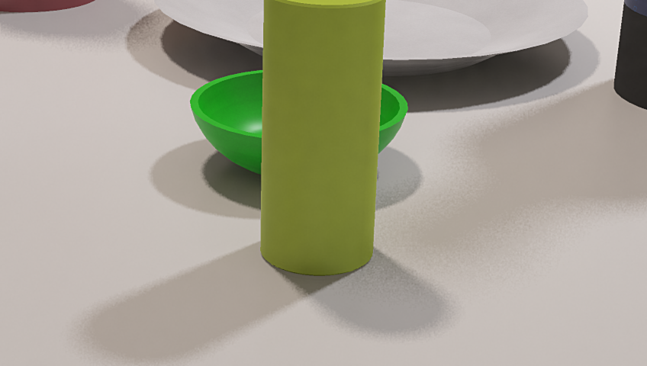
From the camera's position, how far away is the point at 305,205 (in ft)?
1.29

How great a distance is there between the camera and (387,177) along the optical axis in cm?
48.0

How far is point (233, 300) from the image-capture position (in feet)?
1.27

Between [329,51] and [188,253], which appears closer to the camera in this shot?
[329,51]

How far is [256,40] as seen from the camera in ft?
2.05

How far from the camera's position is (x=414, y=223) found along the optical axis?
1.453 ft

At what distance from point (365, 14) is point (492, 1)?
0.32 meters

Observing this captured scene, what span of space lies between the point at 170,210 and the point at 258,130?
0.238ft

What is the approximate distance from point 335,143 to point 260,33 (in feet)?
0.85

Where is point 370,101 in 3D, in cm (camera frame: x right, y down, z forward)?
(1.4, -2.4, 38.8)

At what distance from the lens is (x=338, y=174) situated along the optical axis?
0.39 meters

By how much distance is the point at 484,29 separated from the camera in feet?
2.15

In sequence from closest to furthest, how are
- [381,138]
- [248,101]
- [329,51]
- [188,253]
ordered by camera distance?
[329,51], [188,253], [381,138], [248,101]

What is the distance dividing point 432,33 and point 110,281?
295 millimetres

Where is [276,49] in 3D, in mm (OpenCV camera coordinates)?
(-14, -39, 381)

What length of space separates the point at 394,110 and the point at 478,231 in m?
0.07

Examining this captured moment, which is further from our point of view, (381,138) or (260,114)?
(260,114)

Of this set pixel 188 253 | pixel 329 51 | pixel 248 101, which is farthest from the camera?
pixel 248 101

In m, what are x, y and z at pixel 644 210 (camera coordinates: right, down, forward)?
(0.114, 0.010, 0.459)

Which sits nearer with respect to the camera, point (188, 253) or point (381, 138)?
point (188, 253)

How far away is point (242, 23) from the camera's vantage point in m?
0.65

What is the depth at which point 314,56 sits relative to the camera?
37.6cm

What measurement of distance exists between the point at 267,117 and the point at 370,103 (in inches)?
1.25
